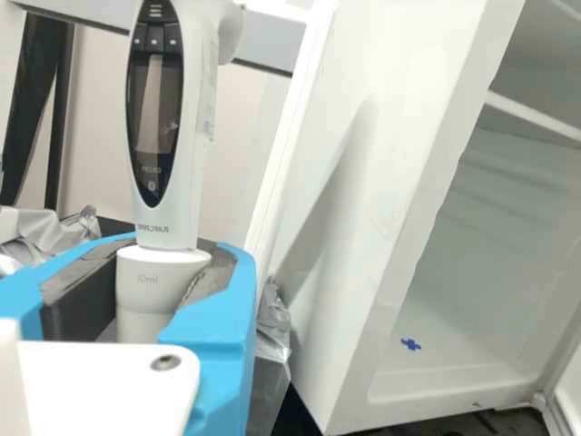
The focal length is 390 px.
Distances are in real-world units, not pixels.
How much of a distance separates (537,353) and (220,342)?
0.531 m

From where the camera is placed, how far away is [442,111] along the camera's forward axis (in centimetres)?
27.3

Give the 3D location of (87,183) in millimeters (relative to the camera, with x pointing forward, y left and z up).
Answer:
(1298, 671, 113)

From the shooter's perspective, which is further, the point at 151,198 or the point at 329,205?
the point at 329,205

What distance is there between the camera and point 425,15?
0.968 ft

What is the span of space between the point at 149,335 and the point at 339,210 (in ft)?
0.894

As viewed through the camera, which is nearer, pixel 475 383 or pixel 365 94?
pixel 365 94

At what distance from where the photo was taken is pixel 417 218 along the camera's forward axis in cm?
29.9

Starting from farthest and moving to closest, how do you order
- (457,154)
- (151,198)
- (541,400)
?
(541,400) → (457,154) → (151,198)

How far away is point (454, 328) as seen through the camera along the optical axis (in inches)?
22.25

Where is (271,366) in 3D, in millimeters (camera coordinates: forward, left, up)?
(329, 18, -123)

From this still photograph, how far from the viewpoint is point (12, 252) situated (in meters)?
0.410

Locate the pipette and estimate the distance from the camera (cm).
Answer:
(193, 173), 10.8 cm

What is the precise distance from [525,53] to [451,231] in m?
0.262

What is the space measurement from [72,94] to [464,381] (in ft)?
4.301

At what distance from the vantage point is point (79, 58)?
120.7cm

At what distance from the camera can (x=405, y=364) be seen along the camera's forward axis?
440 millimetres

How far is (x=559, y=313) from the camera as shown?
0.474 metres
